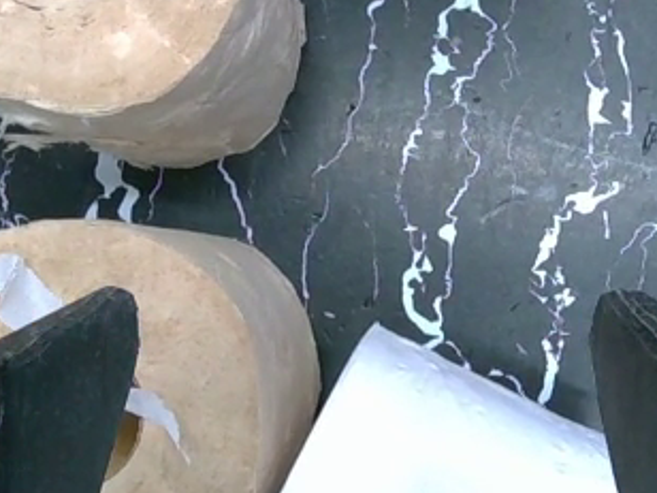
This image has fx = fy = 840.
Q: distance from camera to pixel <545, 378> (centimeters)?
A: About 32.8 centimeters
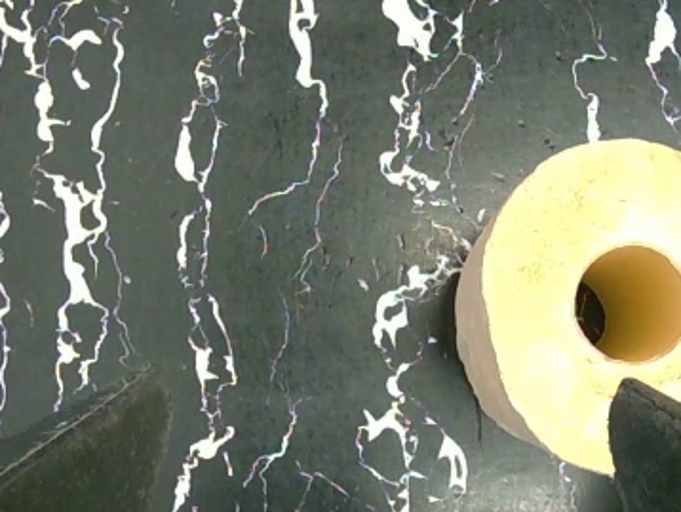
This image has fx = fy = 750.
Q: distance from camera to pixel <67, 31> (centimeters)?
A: About 37.9 centimeters
